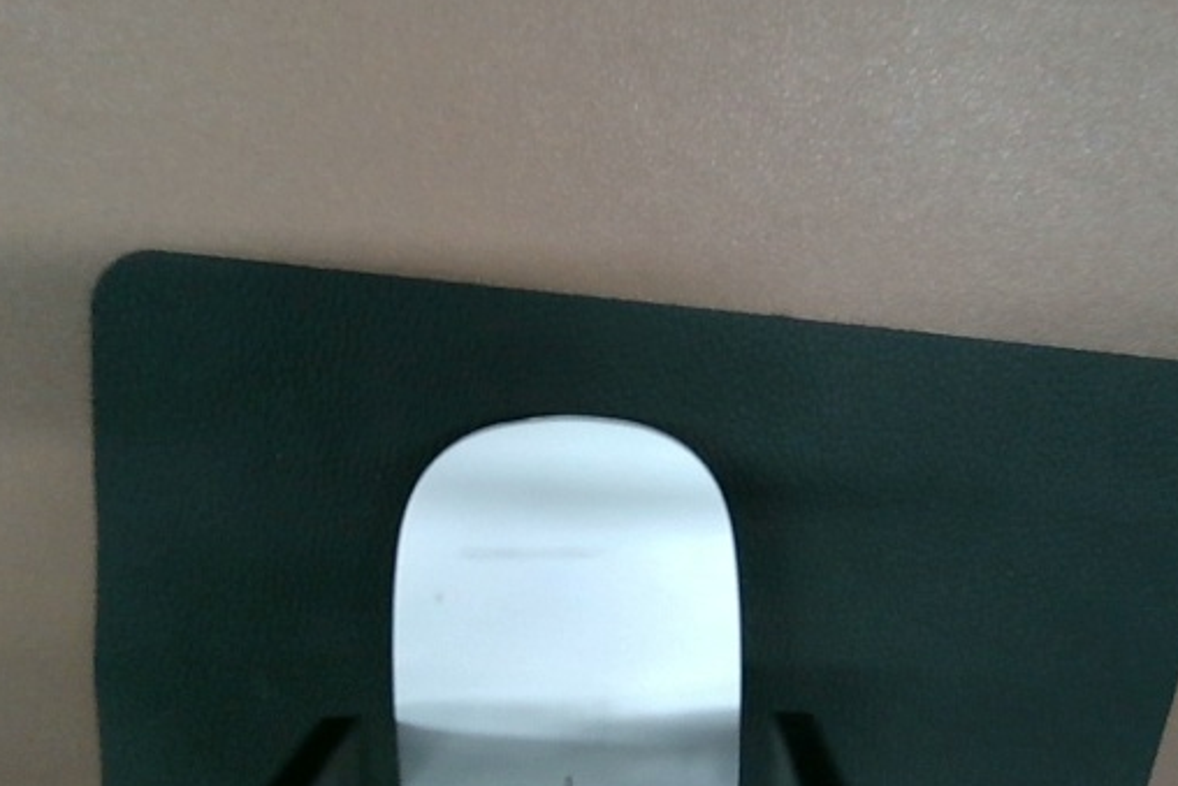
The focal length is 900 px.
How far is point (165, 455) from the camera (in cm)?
15.5
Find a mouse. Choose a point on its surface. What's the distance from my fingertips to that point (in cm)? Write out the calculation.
Where the fingertips would meet: at (569, 748), depth ≈ 16.4 cm
Mouse: at (564, 573), depth ≈ 15.3 cm
Forward = object depth - fingertip depth = 15.3 - 16.4 = -1.1 cm
Right of the fingertips ≈ 0.0 cm
Down from the fingertips ≈ -3.4 cm
Straight-line distance = √(forward² + right² + down²) = √((-1.1)² + 0.0² + (-3.4)²) = 3.6 cm
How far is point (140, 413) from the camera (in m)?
0.153
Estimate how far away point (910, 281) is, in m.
0.153
